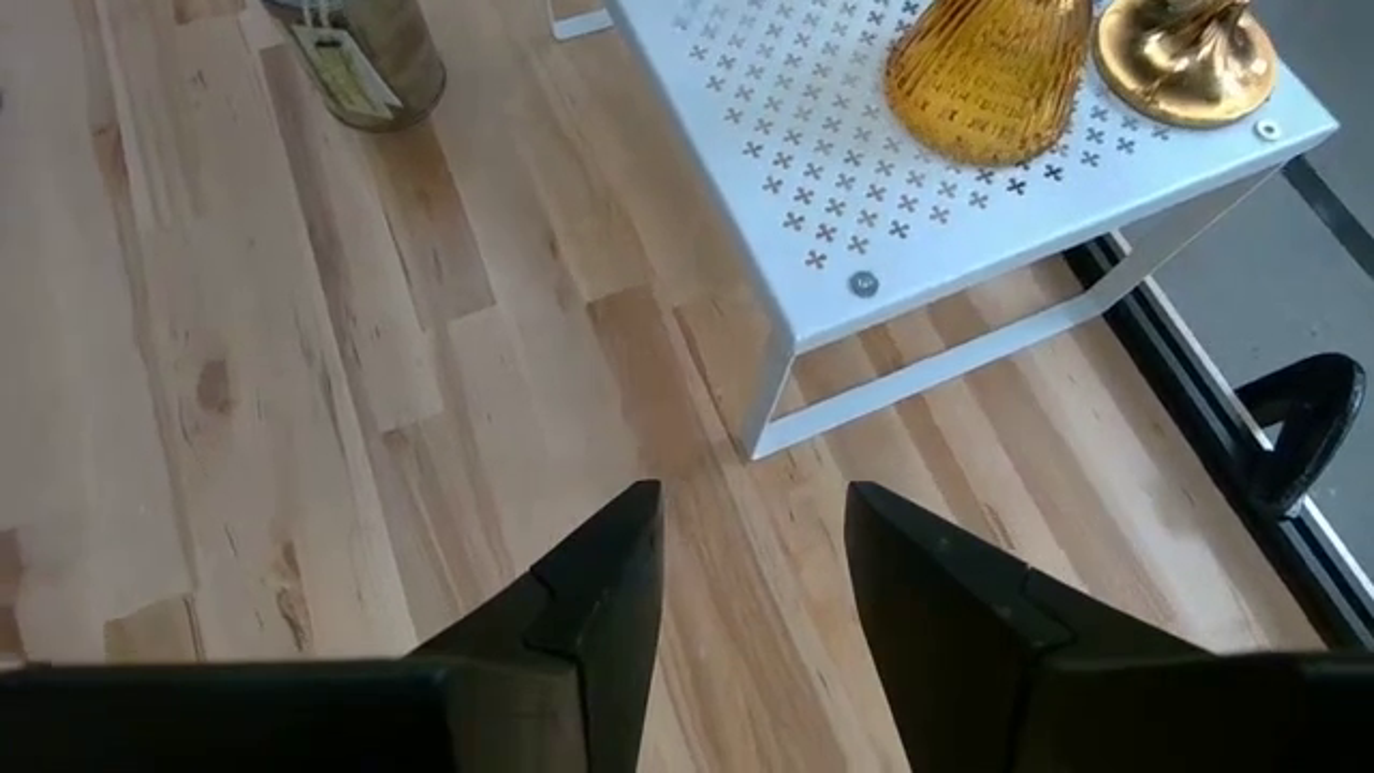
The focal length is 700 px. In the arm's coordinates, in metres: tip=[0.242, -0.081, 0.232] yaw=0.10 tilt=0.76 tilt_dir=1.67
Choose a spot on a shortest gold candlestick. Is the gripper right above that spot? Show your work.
Shortest gold candlestick: pixel (1186, 50)
Going straight down, the gripper lands at: (722, 629)
Offset right in the picture ≈ 0.164 m
Offset up in the picture ≈ 0.187 m
Picture right, in the arm's axes = (cos(yaw), sin(yaw)) = (cos(0.10), sin(0.10)) = (0.995, 0.100)
Picture up, in the arm's axes = (-sin(yaw), cos(yaw)) = (-0.100, 0.995)
Move = offset right * picture right + offset up * picture up = 0.164 * (0.995, 0.100) + 0.187 * (-0.100, 0.995) = (0.144, 0.202) m
Goal = tip + move = (0.242, -0.081) + (0.144, 0.202) = (0.386, 0.121) m
Distance to move = sqrt(0.144^2 + 0.202^2) = 0.248 m
Lined up (within 0.02 m)? 0.248 >= 0.02, so no
